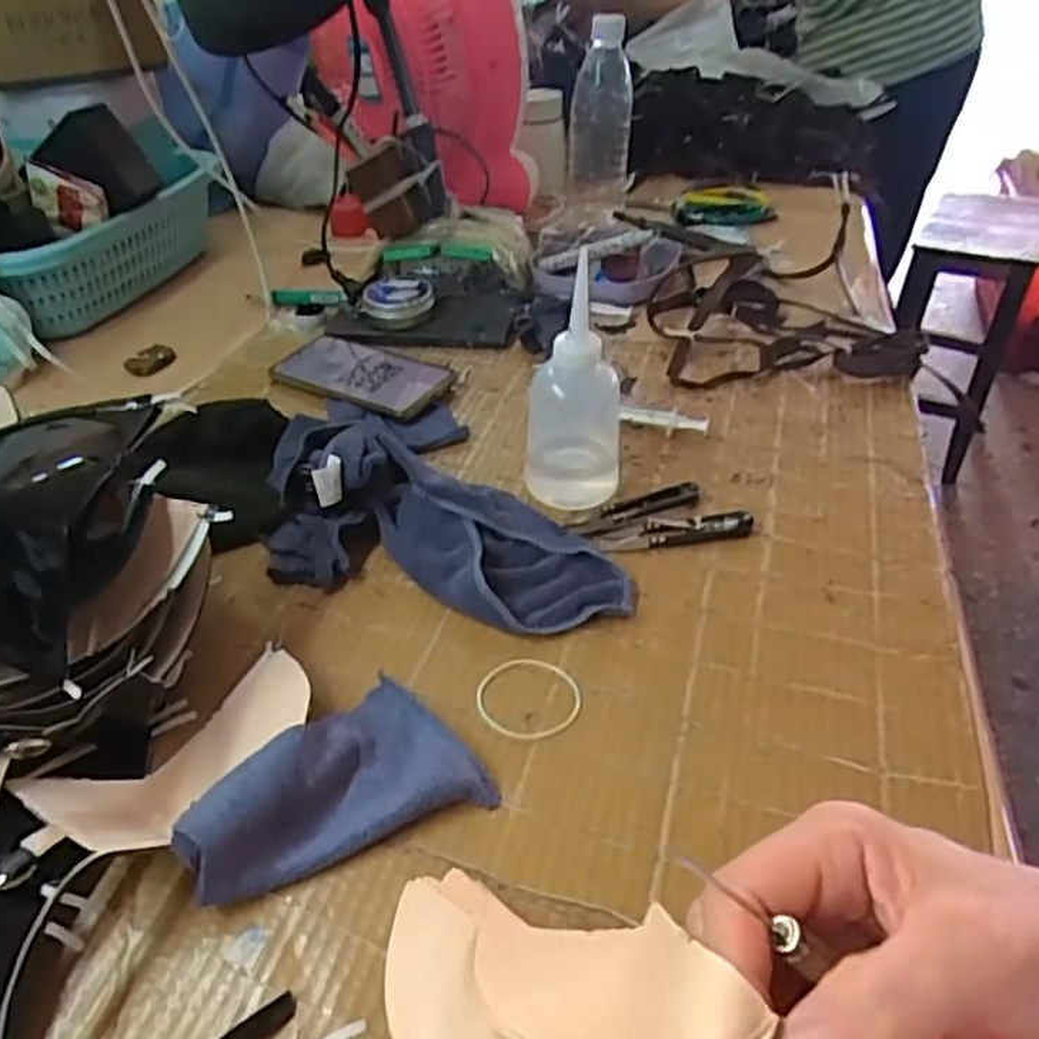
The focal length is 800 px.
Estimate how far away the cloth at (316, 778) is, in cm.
39.5
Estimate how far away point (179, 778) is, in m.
0.381
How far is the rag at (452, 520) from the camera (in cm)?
52.5
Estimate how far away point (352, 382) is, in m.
0.703
